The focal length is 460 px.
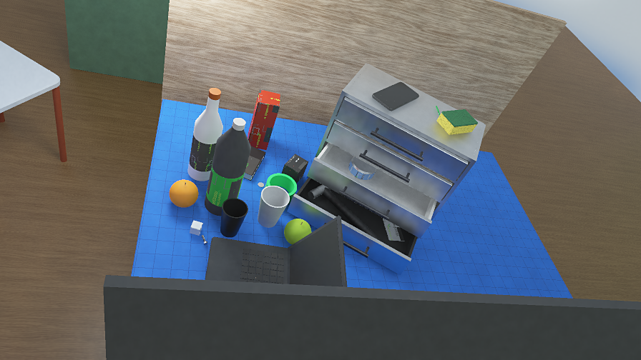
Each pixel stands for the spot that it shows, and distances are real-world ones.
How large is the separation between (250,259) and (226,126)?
54.5 cm

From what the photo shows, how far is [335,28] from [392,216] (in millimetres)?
692

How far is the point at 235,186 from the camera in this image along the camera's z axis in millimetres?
1211

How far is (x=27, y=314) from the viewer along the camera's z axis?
1.624m

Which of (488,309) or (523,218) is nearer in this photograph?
(488,309)

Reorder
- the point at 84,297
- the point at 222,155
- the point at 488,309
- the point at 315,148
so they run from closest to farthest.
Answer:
the point at 488,309
the point at 222,155
the point at 315,148
the point at 84,297

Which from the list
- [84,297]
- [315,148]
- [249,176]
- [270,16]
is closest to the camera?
[249,176]

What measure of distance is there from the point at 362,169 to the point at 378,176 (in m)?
0.085

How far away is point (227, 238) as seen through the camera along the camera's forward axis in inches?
48.71

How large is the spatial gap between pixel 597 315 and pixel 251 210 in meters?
0.898

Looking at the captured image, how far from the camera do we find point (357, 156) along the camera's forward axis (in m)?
1.353

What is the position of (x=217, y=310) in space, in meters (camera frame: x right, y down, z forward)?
(-0.173, 0.220, 0.766)

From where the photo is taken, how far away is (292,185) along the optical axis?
1400mm

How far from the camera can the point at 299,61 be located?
1.638m

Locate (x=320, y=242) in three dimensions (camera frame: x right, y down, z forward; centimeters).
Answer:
(0.1, 16.1, 116.8)

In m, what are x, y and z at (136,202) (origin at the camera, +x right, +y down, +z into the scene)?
(-0.844, 0.104, 2.094)

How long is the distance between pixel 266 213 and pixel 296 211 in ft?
0.378

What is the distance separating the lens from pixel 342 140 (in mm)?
1341

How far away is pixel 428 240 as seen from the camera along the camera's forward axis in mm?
1469

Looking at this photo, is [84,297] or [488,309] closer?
[488,309]

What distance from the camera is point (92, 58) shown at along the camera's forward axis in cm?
255.4

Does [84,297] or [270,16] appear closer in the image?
[270,16]

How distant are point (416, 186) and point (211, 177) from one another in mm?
582
